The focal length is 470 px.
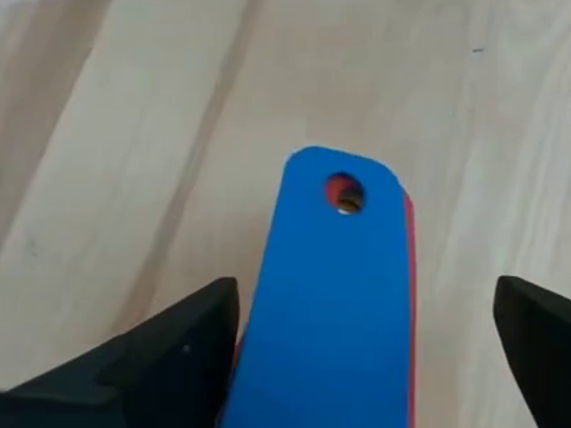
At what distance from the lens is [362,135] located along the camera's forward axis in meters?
0.168

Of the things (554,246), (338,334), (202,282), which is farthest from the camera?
(554,246)

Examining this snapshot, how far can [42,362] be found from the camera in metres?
0.144

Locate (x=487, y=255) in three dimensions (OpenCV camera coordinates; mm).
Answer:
(76, 16, 169)

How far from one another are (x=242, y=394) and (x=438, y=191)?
118 millimetres

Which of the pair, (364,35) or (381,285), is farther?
(364,35)

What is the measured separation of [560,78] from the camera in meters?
0.184

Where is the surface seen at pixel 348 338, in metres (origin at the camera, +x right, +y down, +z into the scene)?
(0.012, 0.023, 0.086)

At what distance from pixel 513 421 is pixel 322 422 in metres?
0.120

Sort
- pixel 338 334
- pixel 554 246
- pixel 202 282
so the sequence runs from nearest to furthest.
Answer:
pixel 338 334 → pixel 202 282 → pixel 554 246

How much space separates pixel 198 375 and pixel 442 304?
10.9cm

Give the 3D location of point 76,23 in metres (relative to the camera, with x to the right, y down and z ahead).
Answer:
(-0.069, -0.064, 0.159)

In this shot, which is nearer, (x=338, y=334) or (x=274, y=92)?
(x=338, y=334)

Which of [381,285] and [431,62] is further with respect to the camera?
[431,62]

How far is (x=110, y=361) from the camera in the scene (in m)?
0.067

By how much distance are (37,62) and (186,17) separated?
1.99 inches

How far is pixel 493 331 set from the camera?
16.5cm

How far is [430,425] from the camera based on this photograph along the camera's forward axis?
6.20 inches

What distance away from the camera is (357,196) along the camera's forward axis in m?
0.103

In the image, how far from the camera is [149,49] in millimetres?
161

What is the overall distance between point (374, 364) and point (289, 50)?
12.2 centimetres

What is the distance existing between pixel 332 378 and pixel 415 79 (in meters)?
0.129

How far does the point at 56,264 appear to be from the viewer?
14.8 centimetres
